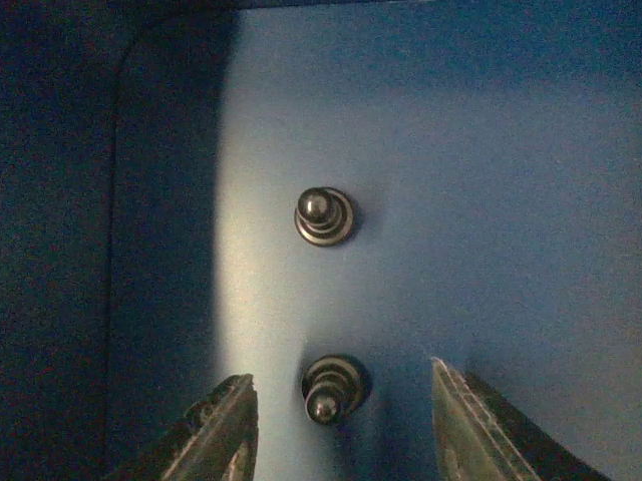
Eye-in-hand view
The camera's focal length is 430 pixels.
At what distance from the camera does the dark blue tray at x=540, y=200 appear (cm)?

10.9 cm

From the camera, how far is point x=603, y=455 (cm)?

10.1 cm

Please determine how far apart point x=277, y=450 and the dark blue tray at x=540, y=200 are. Report lengths in cm.

9.4 cm

What is the direct line distance between point x=192, y=335 and point x=101, y=443 (cm)?

3.7 cm

Kindly provide the distance between point x=465, y=306 and point x=0, y=336. Report lengths in cm.

10.2 cm

Camera-to-point x=101, y=443 range (cm)?

11.6 cm

Please report the distance between the lens and point x=465, y=306. Report lengths in cm.

10.9 cm

hey which is further back, point x=0, y=336 or point x=277, y=450

Point x=277, y=450

